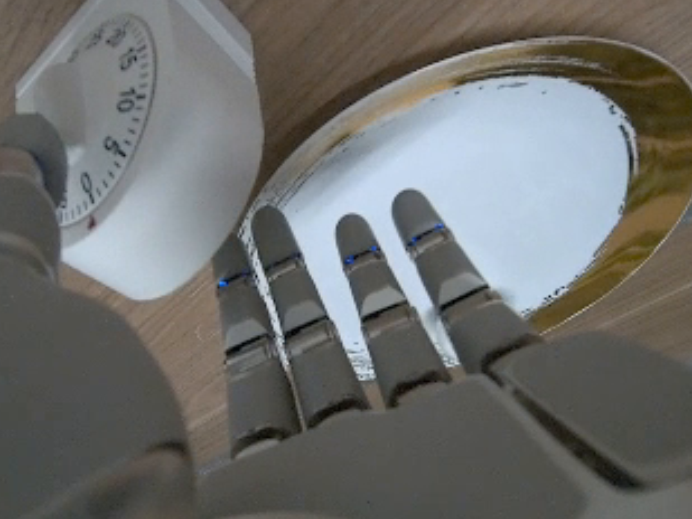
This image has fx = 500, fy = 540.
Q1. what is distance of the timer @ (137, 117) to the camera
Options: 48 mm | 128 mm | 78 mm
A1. 128 mm

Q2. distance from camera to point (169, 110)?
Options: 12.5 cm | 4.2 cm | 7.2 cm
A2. 12.5 cm

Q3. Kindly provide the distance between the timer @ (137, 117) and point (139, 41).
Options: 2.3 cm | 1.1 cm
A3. 2.3 cm

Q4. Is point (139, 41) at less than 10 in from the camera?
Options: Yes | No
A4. Yes

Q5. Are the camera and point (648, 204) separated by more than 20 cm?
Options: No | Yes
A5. Yes

